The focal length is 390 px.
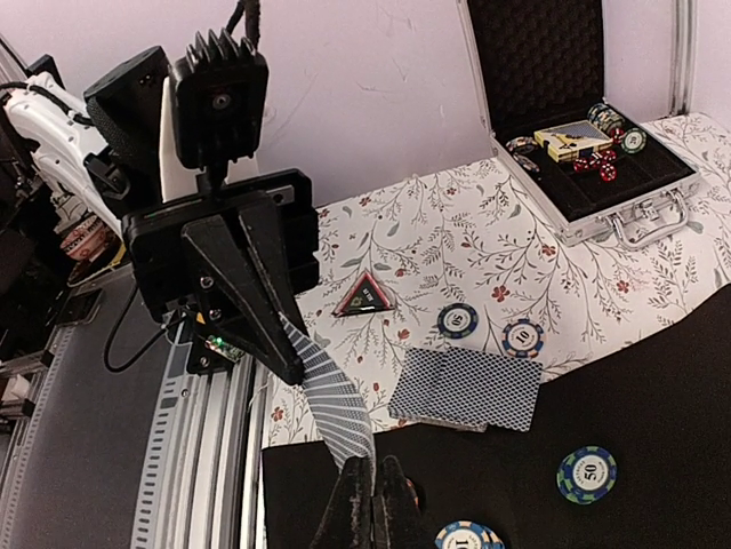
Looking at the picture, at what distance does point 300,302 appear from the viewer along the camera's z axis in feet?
1.50

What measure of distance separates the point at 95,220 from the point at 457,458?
0.83 m

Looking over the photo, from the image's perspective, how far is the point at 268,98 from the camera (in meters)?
0.51

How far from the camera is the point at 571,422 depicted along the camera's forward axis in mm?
264

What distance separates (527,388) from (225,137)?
281 millimetres

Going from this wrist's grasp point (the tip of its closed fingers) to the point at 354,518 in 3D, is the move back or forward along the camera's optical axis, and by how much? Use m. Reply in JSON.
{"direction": "back", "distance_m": 0.029}

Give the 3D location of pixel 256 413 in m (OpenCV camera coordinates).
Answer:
(-0.115, 0.147, 0.375)

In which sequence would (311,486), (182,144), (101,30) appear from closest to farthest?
1. (182,144)
2. (311,486)
3. (101,30)

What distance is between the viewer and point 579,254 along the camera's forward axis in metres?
0.36

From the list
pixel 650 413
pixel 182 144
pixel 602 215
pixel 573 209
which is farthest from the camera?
pixel 573 209

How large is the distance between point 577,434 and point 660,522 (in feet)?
0.33

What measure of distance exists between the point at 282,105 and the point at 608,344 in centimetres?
50.7

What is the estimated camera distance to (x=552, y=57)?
425 millimetres

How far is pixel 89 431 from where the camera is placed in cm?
42.8

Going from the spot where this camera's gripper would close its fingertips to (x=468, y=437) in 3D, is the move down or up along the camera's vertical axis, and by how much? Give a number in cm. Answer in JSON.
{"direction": "down", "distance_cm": 8.1}

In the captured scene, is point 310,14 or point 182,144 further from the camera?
point 310,14

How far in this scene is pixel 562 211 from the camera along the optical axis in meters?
0.37

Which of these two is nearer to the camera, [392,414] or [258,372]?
[392,414]

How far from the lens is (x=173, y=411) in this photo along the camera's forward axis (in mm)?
406

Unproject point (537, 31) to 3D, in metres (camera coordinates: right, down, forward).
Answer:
(0.214, -0.303, 0.395)

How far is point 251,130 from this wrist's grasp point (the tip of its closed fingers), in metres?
0.13

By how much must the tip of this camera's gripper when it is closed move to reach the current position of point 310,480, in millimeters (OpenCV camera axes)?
(-51, 127, 206)

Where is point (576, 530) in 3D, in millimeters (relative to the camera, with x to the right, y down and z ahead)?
(150, 185, 209)

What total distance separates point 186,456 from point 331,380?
335mm

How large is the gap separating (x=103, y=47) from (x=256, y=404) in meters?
0.56

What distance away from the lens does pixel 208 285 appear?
0.17m
